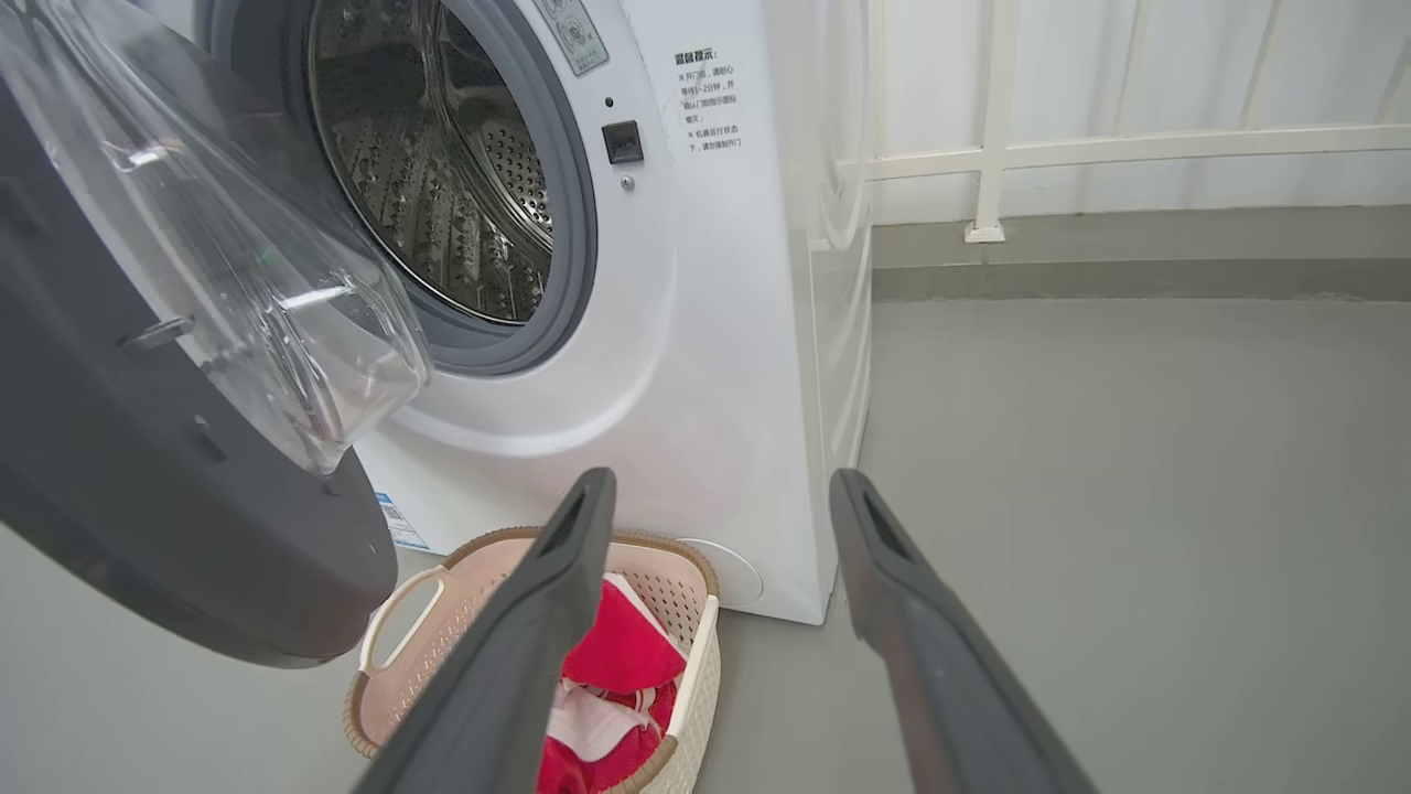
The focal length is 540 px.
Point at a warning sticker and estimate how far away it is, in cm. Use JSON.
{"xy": [708, 75], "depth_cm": 25.5}
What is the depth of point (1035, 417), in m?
0.704
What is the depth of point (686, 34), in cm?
24.8
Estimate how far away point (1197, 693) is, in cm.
40.2
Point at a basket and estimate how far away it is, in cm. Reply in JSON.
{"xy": [664, 566], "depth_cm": 48.2}
